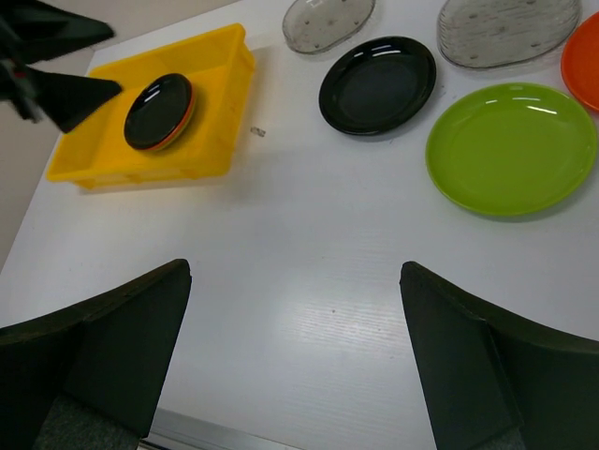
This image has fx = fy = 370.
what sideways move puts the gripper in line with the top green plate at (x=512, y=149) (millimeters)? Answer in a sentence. For the fingers to line up with the top green plate at (x=512, y=149), the hand should shift 214 mm right.
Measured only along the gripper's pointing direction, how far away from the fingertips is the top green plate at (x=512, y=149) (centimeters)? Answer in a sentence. Along the tool axis, the top green plate at (x=512, y=149) sits beyond the tool tip by 21.8 cm.
